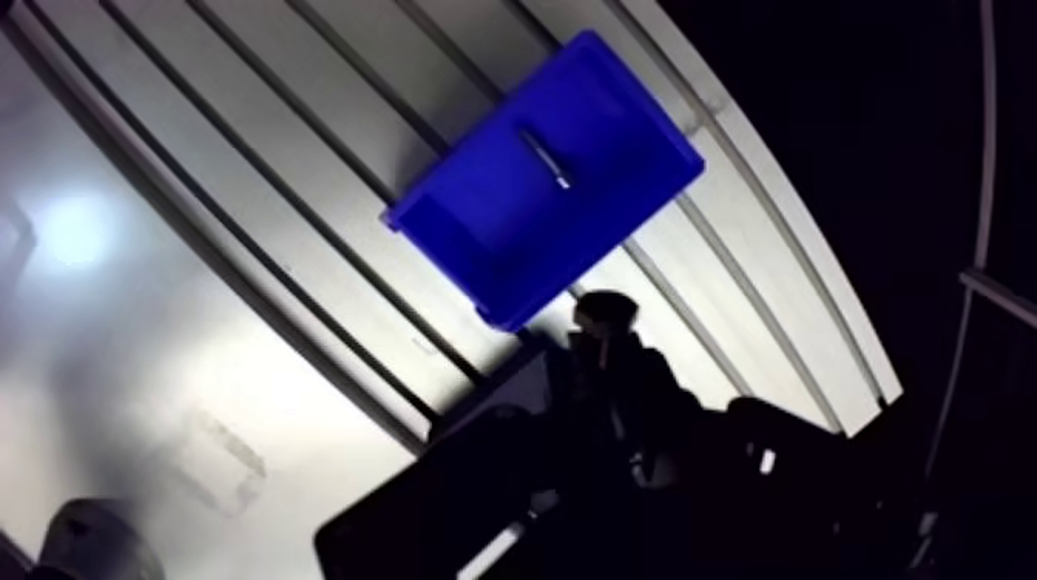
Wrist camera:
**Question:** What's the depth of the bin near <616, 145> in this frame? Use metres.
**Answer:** The camera is 0.378 metres from the bin near <616, 145>.

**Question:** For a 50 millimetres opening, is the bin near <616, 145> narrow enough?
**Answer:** no

